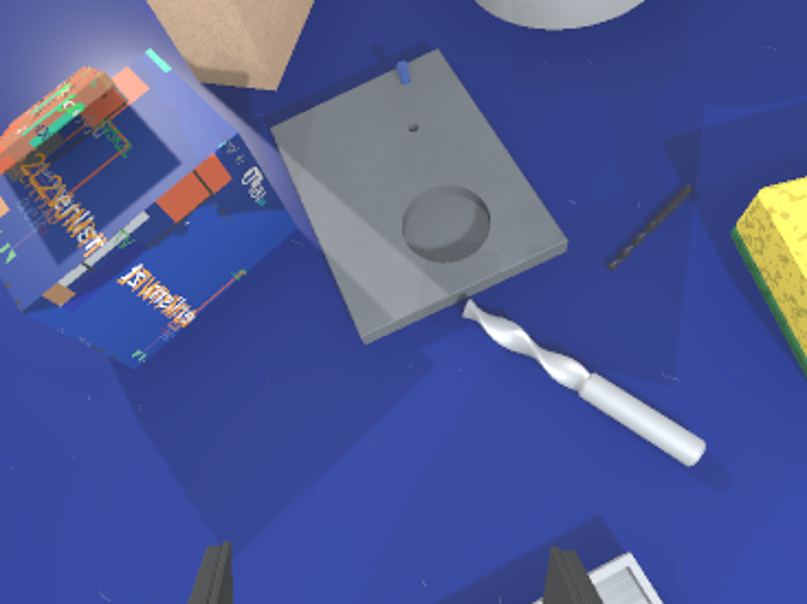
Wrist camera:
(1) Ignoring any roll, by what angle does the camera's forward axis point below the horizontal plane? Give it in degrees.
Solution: 68
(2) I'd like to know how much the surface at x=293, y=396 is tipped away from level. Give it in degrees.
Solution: 0
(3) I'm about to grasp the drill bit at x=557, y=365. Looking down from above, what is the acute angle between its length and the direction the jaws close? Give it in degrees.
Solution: 38
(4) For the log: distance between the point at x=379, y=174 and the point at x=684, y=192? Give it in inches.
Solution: 5.1
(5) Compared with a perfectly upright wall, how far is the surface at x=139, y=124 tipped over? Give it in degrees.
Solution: 90
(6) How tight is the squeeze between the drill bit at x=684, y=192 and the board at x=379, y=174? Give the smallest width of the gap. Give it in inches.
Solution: 0.7
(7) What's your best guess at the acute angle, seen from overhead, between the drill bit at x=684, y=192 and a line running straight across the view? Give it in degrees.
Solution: 44
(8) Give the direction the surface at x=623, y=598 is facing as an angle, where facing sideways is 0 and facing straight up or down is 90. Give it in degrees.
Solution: 90
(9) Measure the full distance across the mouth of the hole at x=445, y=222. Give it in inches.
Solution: 1.5
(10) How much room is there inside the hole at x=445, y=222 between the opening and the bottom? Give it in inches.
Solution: 0.3
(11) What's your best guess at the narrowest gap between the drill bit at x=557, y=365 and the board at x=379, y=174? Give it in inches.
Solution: 0.2
